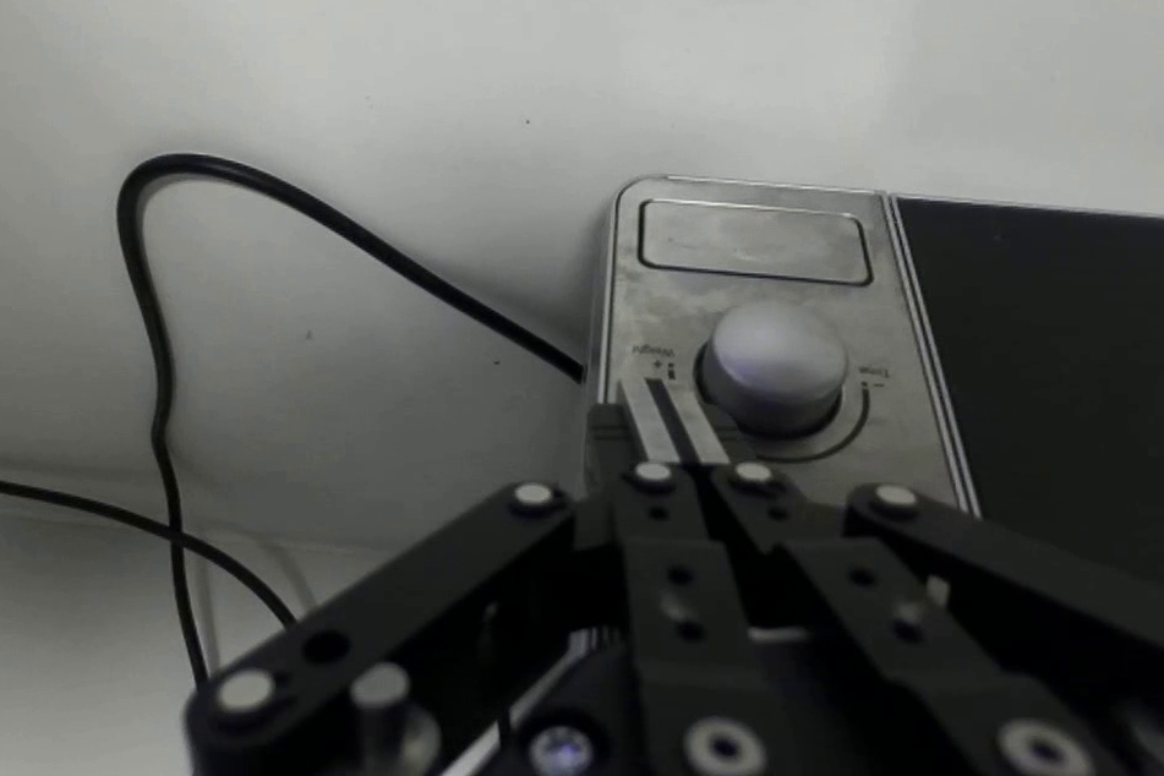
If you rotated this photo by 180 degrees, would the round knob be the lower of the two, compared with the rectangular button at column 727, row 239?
no
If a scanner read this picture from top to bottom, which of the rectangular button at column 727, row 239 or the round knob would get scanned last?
the round knob
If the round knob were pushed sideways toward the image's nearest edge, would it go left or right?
right
